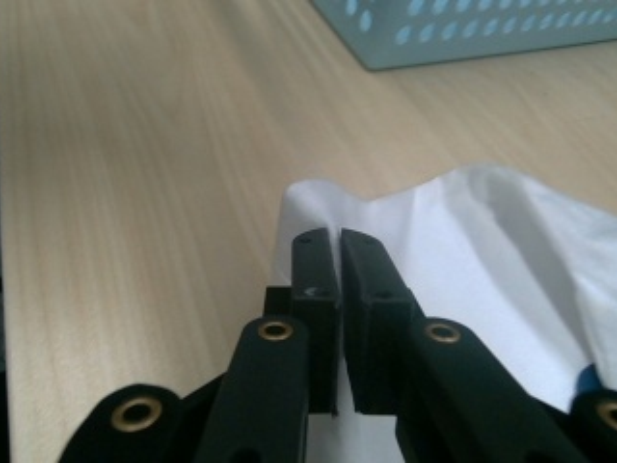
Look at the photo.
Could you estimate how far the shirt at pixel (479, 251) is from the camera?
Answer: 0.170 metres
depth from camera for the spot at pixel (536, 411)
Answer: 0.053 metres
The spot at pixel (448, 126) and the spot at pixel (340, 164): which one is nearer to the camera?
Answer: The spot at pixel (340, 164)
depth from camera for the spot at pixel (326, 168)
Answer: 0.179 metres
